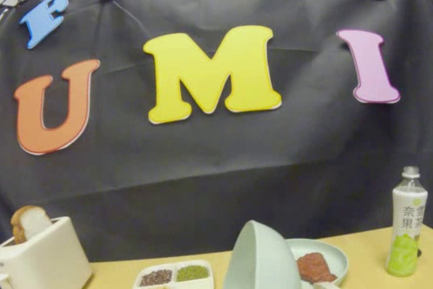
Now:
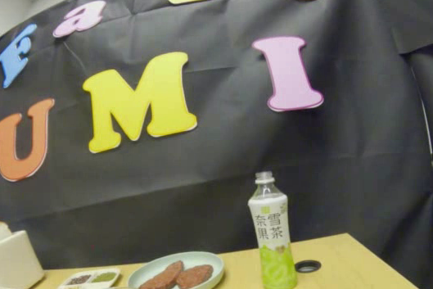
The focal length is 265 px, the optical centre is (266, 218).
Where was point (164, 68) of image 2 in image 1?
[246, 40]
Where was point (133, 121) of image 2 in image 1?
[207, 92]
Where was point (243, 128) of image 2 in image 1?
[329, 114]
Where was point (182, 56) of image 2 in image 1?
[267, 31]
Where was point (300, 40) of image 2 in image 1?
[379, 37]
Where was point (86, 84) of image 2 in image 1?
[147, 46]
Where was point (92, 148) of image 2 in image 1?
[154, 118]
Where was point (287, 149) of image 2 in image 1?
[365, 139]
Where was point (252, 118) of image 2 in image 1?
[338, 105]
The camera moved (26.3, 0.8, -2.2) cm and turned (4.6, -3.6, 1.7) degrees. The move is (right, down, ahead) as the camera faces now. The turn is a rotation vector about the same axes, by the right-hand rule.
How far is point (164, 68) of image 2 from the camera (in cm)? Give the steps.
In image 1: (246, 40)
Lens distortion: too large to triangulate
Depth by eye ≈ 61.1 cm
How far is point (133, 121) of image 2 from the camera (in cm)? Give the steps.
In image 1: (207, 92)
Lens distortion: too large to triangulate
Depth by eye ≈ 63.4 cm
